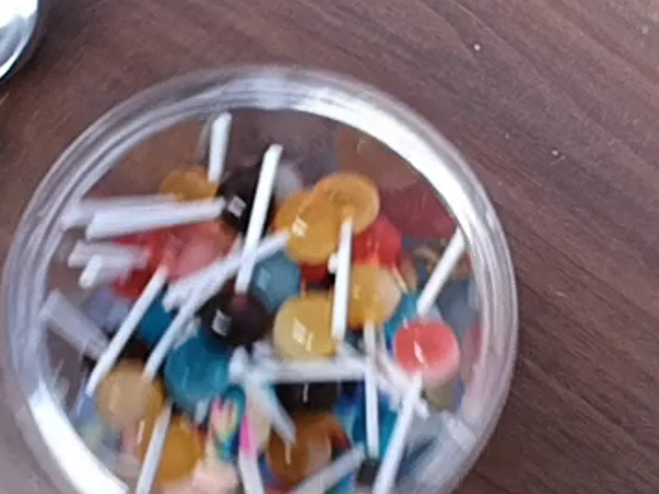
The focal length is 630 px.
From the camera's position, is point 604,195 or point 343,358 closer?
point 343,358

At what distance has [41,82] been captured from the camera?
21.1 cm

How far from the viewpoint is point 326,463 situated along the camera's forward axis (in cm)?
12.6

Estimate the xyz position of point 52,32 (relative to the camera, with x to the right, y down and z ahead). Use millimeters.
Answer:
(-105, -85, 218)

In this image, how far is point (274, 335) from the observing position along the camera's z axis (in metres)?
0.124

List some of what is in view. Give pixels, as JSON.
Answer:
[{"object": "clear jar", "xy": [260, 317]}]

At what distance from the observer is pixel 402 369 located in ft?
0.416

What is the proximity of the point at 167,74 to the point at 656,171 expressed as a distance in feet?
0.611

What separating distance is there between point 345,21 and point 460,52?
0.044m

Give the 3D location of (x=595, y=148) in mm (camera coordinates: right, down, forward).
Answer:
(99, -38, 220)

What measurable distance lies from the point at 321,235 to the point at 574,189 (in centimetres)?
12.6

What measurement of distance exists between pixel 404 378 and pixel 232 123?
0.062m

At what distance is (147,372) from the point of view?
0.403ft

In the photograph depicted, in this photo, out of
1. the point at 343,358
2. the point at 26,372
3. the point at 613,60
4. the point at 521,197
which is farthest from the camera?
the point at 613,60

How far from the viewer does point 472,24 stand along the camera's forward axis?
0.231 meters

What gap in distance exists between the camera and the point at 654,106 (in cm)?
22.9

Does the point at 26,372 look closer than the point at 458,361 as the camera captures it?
Yes

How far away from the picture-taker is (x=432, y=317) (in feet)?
0.429
